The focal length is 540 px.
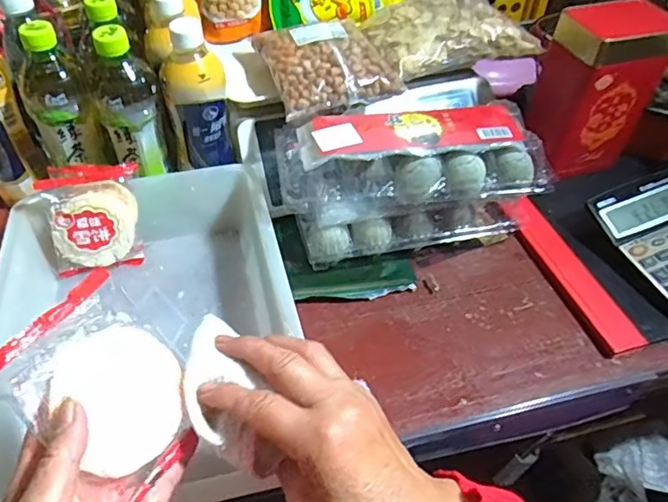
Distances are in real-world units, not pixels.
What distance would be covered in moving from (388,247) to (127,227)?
26.5cm

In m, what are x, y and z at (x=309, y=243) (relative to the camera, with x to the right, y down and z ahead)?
(-0.026, -0.008, 0.544)

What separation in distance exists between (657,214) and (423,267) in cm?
25.3

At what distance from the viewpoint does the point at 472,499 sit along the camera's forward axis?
29.5 centimetres

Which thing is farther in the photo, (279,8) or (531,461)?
(279,8)

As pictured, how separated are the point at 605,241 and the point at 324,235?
29.2 centimetres

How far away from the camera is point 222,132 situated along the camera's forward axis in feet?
1.834

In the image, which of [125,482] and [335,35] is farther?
[335,35]

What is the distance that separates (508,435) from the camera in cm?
49.2

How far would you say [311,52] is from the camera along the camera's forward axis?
1.880 feet

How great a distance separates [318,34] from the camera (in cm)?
59.2

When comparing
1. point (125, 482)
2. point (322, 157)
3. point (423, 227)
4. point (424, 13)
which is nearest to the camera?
point (125, 482)

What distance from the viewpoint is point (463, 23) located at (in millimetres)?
640

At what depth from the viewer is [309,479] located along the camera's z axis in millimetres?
267

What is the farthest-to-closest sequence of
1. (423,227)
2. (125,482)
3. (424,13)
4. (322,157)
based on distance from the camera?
1. (424,13)
2. (423,227)
3. (322,157)
4. (125,482)

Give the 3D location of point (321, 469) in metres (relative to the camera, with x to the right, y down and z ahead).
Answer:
(-0.007, 0.102, 0.261)

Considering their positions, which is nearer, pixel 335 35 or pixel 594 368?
pixel 594 368

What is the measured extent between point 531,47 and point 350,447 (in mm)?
564

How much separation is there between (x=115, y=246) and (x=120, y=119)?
0.127 meters

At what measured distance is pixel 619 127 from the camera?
0.624 meters

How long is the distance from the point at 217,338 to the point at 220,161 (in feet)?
0.987

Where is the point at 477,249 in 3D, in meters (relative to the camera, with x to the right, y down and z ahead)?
(0.154, -0.003, 0.598)

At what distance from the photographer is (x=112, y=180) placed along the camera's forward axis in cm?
51.9
